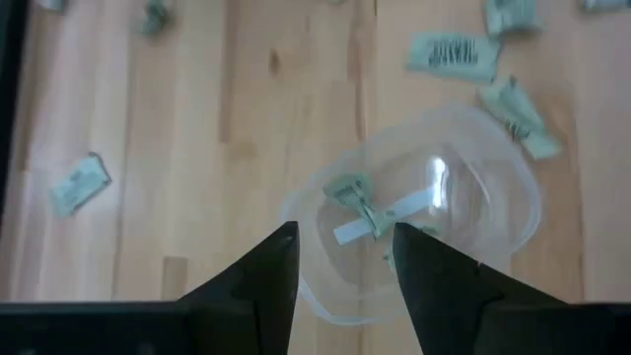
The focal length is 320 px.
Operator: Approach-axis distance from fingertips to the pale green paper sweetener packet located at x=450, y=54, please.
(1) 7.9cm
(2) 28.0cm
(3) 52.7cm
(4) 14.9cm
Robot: 4
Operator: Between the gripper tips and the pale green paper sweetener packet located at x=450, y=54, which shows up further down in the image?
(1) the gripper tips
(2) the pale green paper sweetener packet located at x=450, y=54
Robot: 1
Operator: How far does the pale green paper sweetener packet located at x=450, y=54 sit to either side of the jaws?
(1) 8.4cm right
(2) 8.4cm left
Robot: 1
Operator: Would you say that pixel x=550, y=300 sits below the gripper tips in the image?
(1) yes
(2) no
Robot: 1
